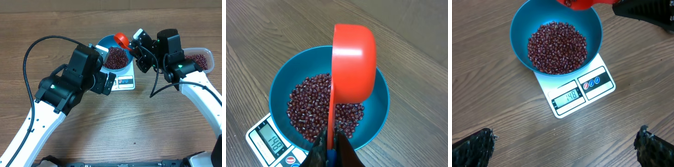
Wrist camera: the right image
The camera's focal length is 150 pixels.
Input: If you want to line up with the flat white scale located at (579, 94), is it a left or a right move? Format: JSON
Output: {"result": "right"}
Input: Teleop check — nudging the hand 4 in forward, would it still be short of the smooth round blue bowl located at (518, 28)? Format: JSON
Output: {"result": true}
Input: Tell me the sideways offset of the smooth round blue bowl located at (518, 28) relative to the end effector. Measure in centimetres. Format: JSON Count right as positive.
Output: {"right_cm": -9.4}
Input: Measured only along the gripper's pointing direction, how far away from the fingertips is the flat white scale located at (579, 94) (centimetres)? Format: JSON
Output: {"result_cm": 21.9}
